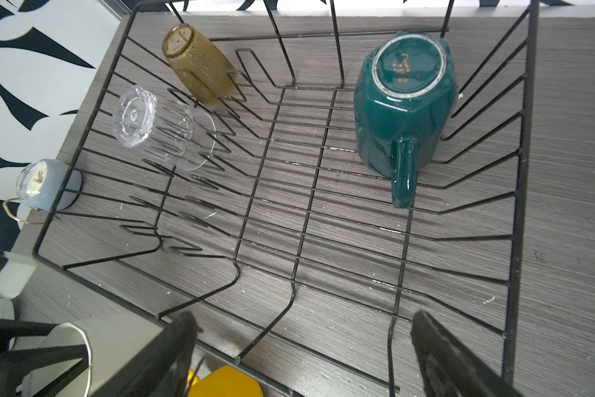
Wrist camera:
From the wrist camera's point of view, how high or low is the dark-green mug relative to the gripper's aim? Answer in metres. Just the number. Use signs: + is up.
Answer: +0.062
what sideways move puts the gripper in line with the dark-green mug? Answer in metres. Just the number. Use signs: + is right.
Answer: +0.069
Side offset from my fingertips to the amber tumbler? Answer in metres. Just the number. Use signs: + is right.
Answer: -0.136
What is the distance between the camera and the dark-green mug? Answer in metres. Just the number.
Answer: 0.159
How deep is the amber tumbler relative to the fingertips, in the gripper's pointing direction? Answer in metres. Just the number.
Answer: 0.284
